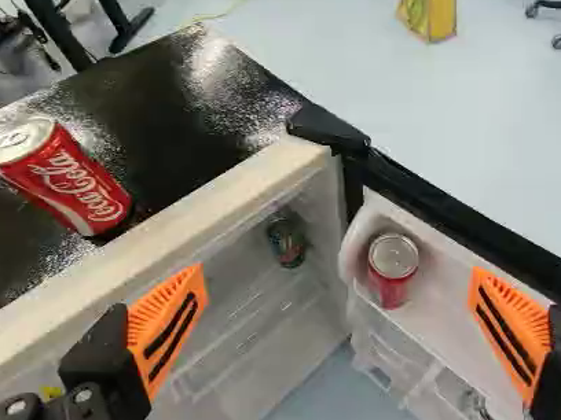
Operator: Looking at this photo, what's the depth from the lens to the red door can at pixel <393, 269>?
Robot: 337 millimetres
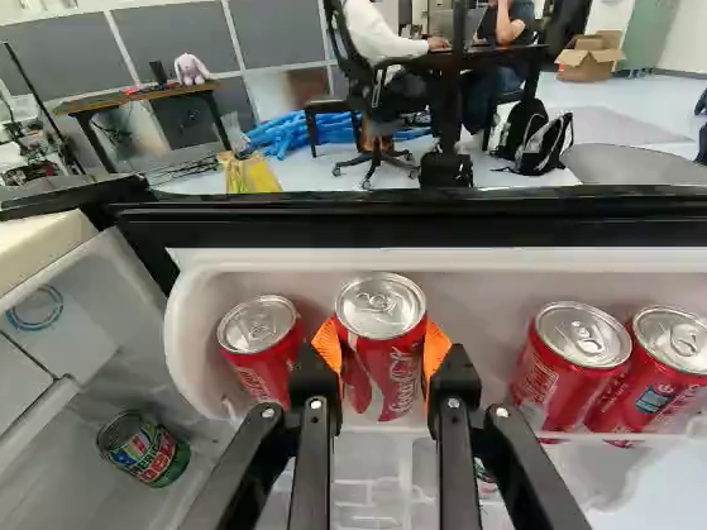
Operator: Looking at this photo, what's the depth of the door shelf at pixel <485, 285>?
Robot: 199 millimetres
